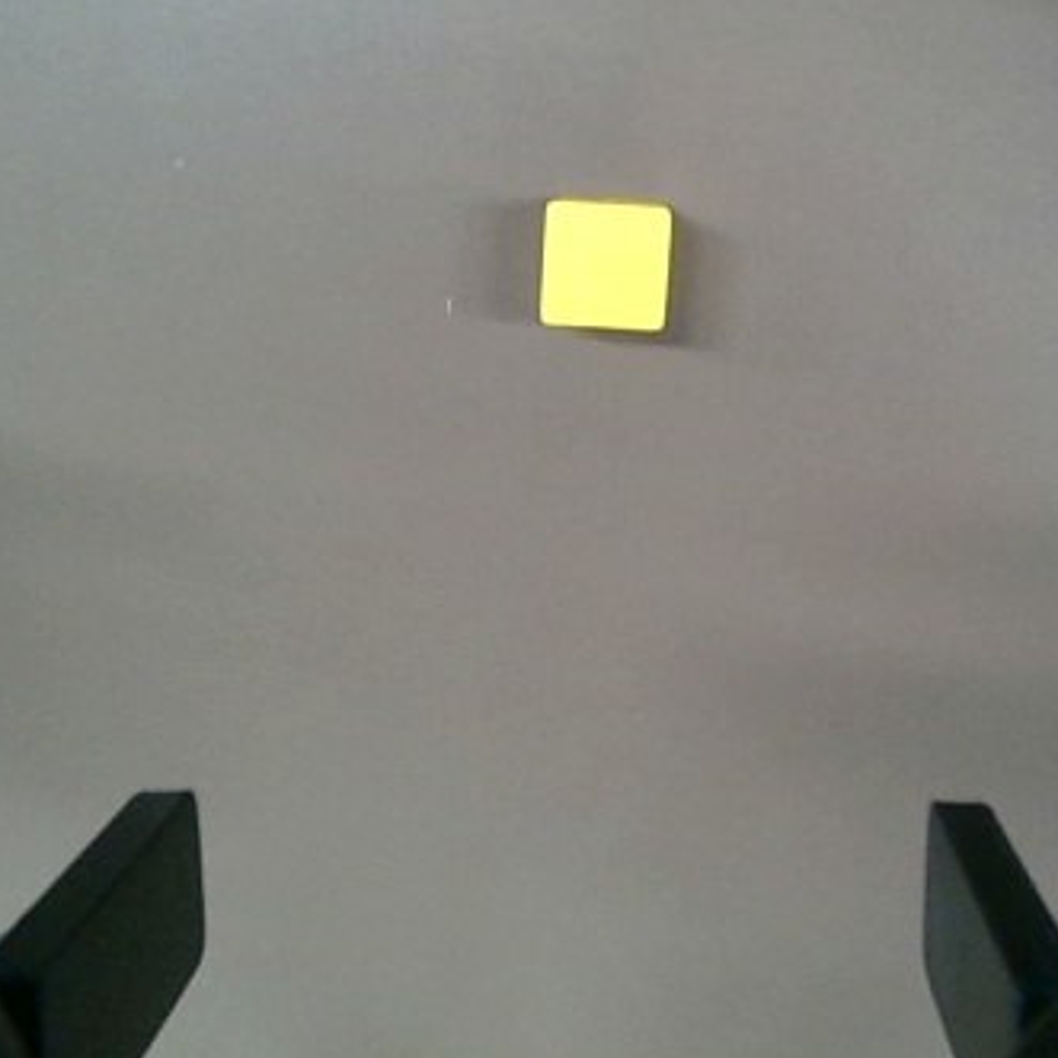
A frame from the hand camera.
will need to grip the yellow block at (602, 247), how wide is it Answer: ~1.9 in
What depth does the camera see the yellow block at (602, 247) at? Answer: ~19.3 in
